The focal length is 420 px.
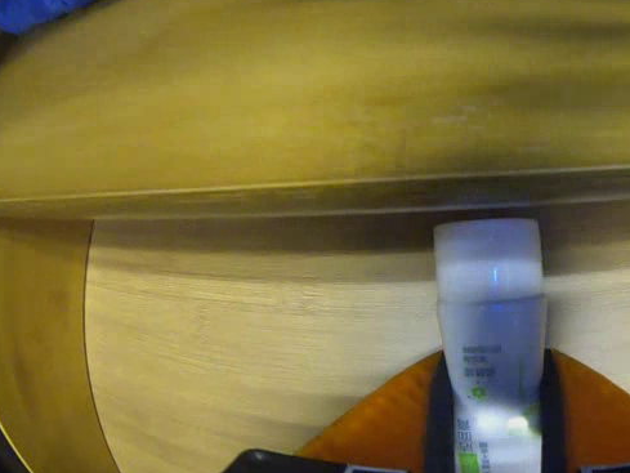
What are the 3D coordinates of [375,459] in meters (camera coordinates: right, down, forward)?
(0.008, 0.059, 0.086)

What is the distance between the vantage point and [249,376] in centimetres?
19.2

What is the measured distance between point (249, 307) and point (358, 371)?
6.0cm

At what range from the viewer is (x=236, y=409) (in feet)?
0.632

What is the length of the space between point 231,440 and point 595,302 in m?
0.189

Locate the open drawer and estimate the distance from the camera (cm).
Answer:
(244,334), 19.6 cm

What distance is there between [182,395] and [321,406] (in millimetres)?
83

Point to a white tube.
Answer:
[491,334]

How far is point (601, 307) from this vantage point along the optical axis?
13.0 centimetres

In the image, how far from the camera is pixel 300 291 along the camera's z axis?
0.617 ft

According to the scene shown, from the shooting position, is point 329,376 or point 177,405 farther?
point 177,405

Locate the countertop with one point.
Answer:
(488, 63)

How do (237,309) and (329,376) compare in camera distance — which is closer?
(329,376)

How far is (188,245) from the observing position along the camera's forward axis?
21.9 centimetres

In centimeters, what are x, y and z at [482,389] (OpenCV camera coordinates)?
(4.4, 5.3, 11.0)

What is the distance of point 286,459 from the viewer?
0.082 metres

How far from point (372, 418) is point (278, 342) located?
8.8cm

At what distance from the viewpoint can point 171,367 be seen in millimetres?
210

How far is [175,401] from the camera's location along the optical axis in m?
0.207
